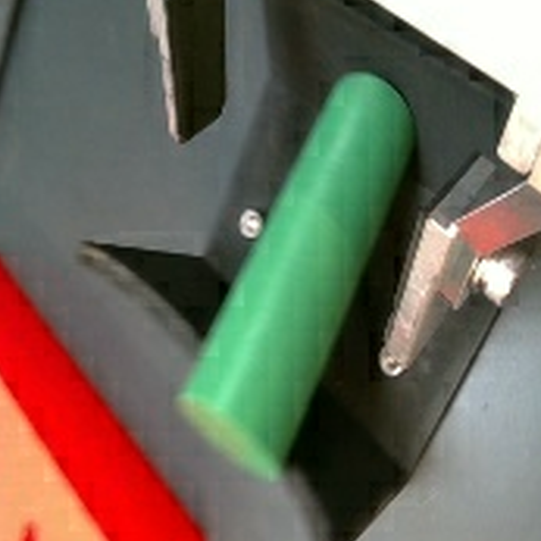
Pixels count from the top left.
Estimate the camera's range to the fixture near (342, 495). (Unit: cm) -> 14.5
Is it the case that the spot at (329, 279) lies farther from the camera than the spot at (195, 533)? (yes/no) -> No.
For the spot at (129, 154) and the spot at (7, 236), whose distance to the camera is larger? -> spot at (7, 236)
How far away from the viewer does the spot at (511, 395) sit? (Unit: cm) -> 17.1
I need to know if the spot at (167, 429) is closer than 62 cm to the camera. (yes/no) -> Yes.
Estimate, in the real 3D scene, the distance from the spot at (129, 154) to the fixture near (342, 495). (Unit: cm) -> 19.2
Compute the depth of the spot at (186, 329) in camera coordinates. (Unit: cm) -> 17.4
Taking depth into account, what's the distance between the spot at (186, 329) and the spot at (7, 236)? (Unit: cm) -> 22.5
